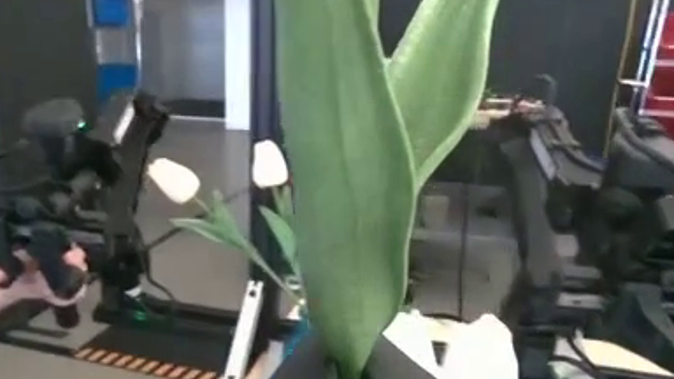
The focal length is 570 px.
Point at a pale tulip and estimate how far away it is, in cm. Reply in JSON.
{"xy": [174, 178], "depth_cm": 52.1}
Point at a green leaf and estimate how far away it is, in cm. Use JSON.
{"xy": [341, 123], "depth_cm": 8.4}
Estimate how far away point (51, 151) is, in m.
0.633
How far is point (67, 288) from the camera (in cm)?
64.9
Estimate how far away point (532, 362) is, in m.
0.721
